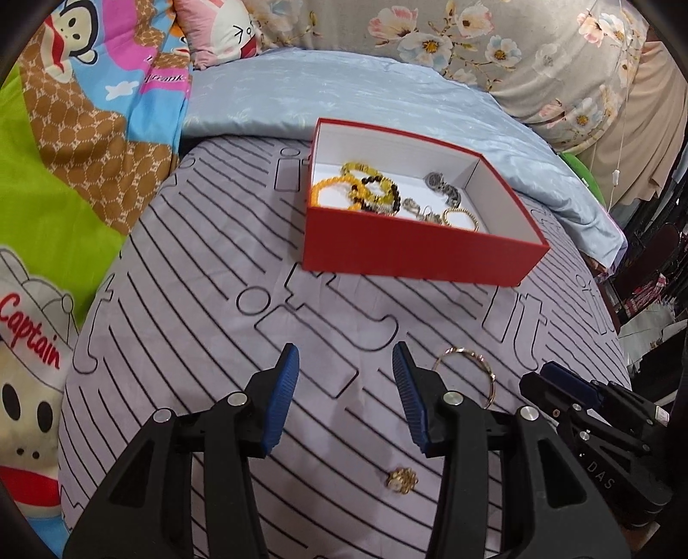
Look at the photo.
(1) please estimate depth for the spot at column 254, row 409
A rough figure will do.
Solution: Approximately 74 mm.
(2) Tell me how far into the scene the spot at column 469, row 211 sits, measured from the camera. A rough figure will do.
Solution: Approximately 318 mm.
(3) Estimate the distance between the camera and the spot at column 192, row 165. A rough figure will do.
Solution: Approximately 279 mm.
